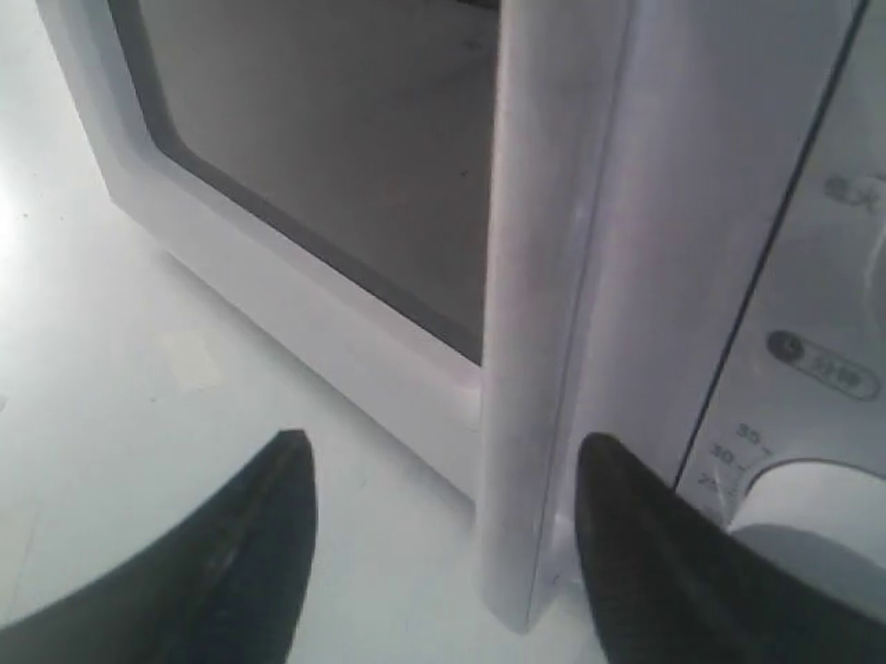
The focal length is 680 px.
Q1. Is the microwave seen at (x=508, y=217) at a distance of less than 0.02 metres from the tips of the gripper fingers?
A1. Nope.

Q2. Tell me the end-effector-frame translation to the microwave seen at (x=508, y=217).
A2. Right: 0.014 metres, up: 0.042 metres and forward: 0.026 metres.

